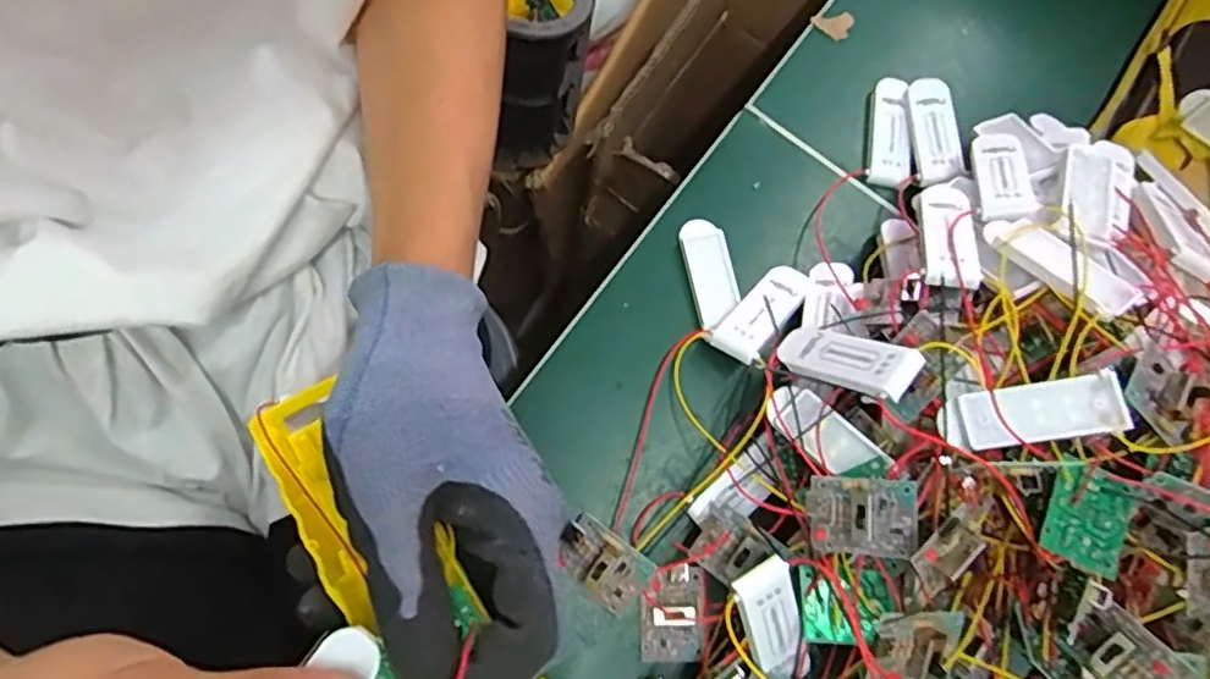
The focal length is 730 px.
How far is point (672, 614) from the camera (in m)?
0.281
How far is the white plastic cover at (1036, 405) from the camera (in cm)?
25.2
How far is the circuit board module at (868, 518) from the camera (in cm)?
25.2
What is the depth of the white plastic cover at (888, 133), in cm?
36.8
